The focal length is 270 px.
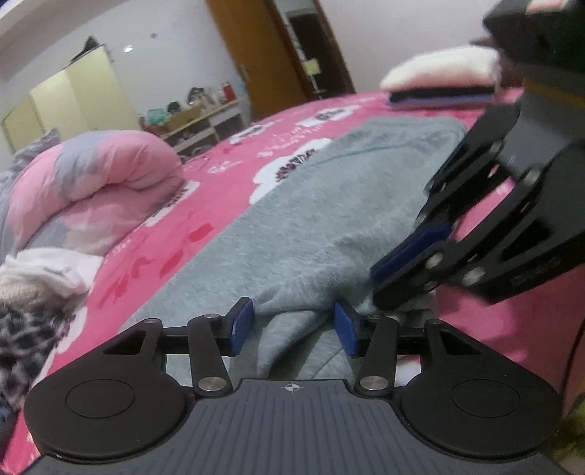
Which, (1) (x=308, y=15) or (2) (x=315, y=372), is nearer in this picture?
(2) (x=315, y=372)

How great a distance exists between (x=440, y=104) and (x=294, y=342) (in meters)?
0.65

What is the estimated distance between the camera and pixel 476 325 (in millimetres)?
140

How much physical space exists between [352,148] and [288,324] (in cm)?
29.2

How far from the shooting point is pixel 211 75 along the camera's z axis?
2.11 metres

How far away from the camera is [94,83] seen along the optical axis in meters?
1.41

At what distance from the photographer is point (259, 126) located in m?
1.23

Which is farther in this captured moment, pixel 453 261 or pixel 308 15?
pixel 308 15

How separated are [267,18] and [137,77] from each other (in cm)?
139.9

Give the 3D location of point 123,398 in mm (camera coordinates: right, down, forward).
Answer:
(-40, 37, 47)

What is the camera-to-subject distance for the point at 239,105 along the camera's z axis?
2.11 m

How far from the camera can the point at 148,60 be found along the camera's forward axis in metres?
1.82

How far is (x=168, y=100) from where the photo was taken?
2.03 metres

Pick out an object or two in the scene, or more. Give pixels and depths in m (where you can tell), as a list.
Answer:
- pink floral bedspread [205,234]
- brown wooden door [263,55]: 2.109 m
- cluttered shelf [197,121]: 1.947 m
- pale yellow wardrobe [70,106]

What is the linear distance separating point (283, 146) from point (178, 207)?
300 millimetres

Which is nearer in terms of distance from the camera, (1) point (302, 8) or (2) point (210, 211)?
(2) point (210, 211)

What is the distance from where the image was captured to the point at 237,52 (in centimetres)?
190.6

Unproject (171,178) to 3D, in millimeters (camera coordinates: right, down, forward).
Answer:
(-349, -175, 716)
